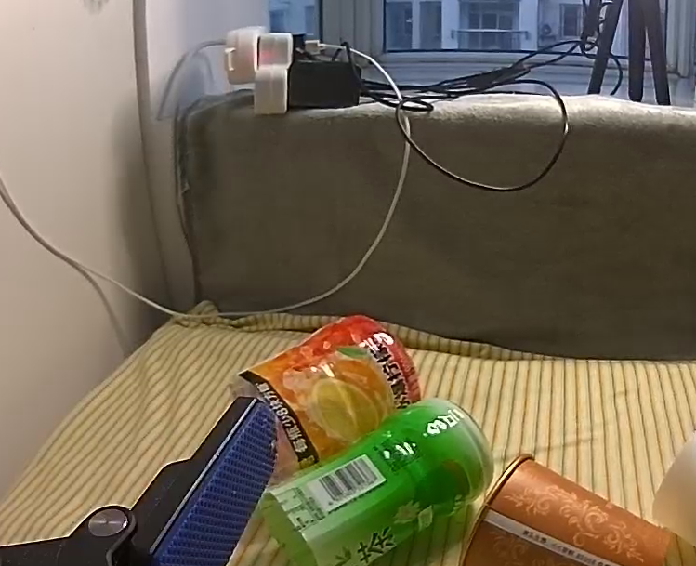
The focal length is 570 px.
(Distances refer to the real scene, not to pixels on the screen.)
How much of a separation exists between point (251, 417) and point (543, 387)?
1.134 feet

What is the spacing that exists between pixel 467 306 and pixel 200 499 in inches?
17.04

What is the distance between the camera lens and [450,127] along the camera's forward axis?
45.4 centimetres

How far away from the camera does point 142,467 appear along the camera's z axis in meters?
0.368

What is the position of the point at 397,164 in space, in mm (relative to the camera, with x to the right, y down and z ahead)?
(40, -100, 475)

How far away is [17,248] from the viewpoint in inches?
16.23

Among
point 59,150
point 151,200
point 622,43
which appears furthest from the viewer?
point 151,200

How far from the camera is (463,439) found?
29.3cm

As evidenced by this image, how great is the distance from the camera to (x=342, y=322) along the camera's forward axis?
0.363 meters

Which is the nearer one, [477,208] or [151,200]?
[477,208]

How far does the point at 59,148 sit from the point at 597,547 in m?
0.487

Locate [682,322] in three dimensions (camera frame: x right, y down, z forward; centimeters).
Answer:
(29.8, 4.0, 45.1)

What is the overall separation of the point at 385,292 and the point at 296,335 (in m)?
0.090

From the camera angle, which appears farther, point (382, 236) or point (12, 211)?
point (382, 236)

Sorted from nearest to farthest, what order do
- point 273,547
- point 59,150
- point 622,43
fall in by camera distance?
point 273,547
point 59,150
point 622,43

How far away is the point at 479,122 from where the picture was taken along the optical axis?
447 millimetres

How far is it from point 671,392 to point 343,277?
11.93 inches

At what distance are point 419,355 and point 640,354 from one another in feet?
0.666

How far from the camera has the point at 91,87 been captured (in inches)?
18.68

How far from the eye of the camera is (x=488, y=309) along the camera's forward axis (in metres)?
0.496

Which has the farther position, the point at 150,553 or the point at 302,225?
the point at 302,225

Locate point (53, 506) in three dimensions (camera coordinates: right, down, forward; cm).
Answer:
(-20.6, 14.8, 32.8)

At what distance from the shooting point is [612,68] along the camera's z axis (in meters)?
0.507
